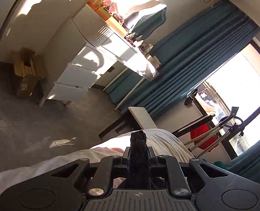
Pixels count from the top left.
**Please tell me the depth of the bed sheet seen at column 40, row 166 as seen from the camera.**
200 mm.

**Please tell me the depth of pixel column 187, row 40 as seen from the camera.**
1783 mm.

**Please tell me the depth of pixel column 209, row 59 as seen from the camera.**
1636 mm.

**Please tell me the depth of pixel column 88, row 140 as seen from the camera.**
1250 mm.

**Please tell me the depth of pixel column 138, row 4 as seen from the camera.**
1162 mm.

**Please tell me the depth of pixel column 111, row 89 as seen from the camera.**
2176 mm.

